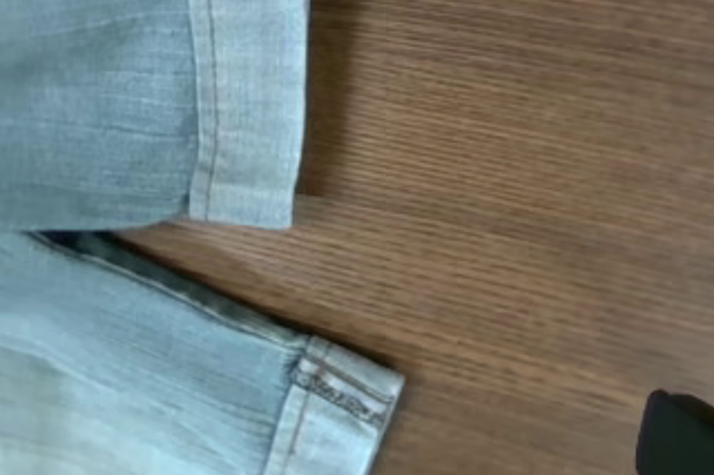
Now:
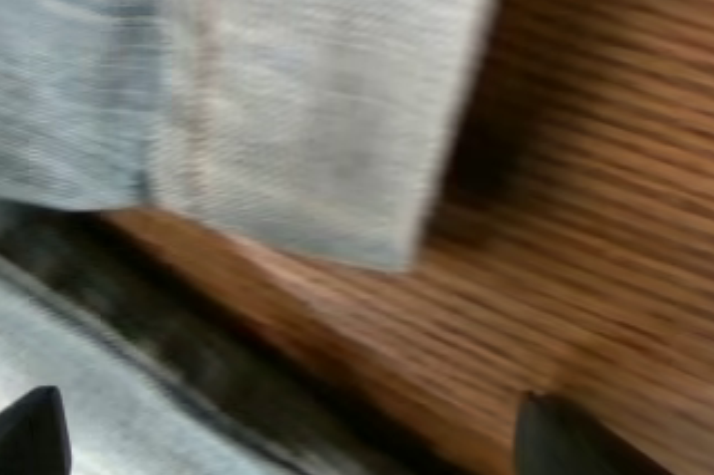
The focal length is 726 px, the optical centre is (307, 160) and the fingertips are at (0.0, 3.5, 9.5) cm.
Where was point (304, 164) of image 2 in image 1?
[250, 177]
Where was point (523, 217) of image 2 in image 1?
[346, 205]
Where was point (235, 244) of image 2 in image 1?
[218, 241]
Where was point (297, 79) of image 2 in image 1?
[248, 146]
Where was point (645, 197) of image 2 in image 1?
[389, 183]
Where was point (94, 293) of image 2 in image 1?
[156, 275]
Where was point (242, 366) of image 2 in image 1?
[226, 302]
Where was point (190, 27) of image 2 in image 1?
[210, 136]
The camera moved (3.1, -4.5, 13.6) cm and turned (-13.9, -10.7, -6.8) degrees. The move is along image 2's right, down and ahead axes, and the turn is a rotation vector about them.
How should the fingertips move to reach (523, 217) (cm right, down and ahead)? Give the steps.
Match in image 1: (346, 205)
Lens distortion: small
Without the rotation = (346, 205) rotated by (13.9, 10.7, 6.8) degrees = (492, 39)
Disparity in y = 39 − 217 = -178 px
Pixels from centre = 39 − 160 = -121 px
Depth = (focal length × move down − pixels from centre × move ahead) ÷ disparity = (726 × (-4.5) − (-121) × 13.6) ÷ (-178) = (-3267 − (-1645.6)) ÷ (-178) = -1621.4 ÷ (-178) = 9.1 cm
Right of the camera = (x − centre x) × depth ÷ focal length = (523 − 307) × 9.1 ÷ 726 = 2.7 cm
Down from the camera = (y − centre y) × depth ÷ focal length = (217 − 160) × 9.1 ÷ 726 = 0.7 cm
From the fingertips = (right, down, depth) − fingertips = (2.7, 0.7, 9.1) − (0.0, 3.5, 9.5) = (2.7, -2.8, -0.4) cm
If I closed now, would that point be between the fingertips? no
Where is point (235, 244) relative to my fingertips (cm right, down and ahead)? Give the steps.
Match in image 1: (218, 241)
Lens distortion: small
Without the rotation = (218, 241) rotated by (13.9, 10.7, 6.8) degrees = (356, 61)
Disparity in y = 61 − 244 = -183 px
Pixels from centre = 61 − 160 = -99 px
Depth = (focal length × move down − pixels from centre × move ahead) ÷ disparity = (726 × (-4.5) − (-99) × 13.6) ÷ (-183) = (-3267 − (-1346.4)) ÷ (-183) = -1920.6 ÷ (-183) = 10.5 cm
Right of the camera = (x − centre x) × depth ÷ focal length = (235 − 307) × 10.5 ÷ 726 = -1.0 cm
Down from the camera = (y − centre y) × depth ÷ focal length = (244 − 160) × 10.5 ÷ 726 = 1.2 cm
From the fingertips = (right, down, depth) − fingertips = (-1.0, 1.2, 10.5) − (0.0, 3.5, 9.5) = (-1.0, -2.3, 1.0) cm
If I closed now, would that point be between the fingertips? no
